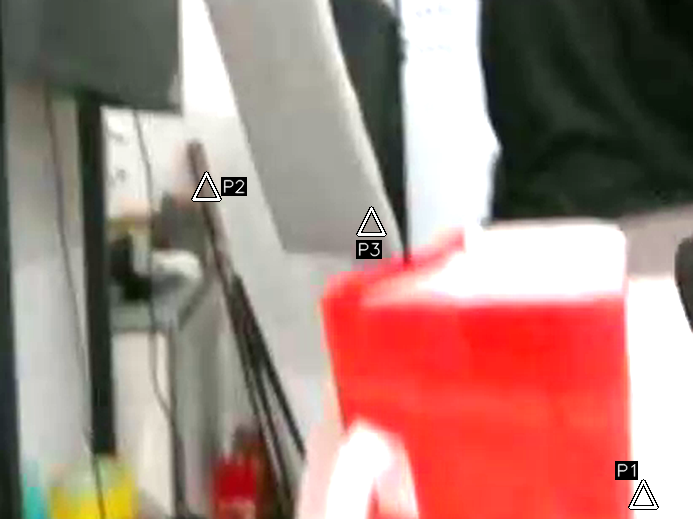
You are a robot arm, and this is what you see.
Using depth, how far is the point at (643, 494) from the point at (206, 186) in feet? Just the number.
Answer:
8.0
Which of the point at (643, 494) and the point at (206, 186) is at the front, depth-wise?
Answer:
point at (643, 494)
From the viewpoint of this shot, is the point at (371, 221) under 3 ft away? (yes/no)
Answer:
no
